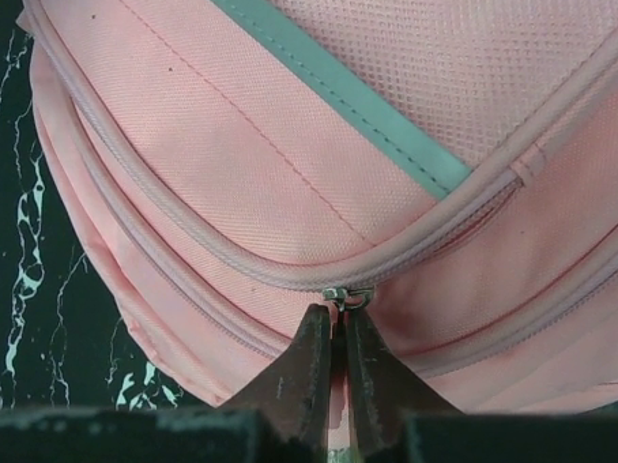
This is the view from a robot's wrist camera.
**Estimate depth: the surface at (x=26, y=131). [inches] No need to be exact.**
16 in

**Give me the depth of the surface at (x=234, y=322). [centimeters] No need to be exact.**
17 cm

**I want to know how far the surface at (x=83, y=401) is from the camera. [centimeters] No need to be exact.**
37 cm

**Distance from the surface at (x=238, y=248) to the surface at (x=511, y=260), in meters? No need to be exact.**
0.08 m

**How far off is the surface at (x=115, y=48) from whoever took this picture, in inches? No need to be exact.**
7 in

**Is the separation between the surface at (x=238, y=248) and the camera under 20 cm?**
Yes

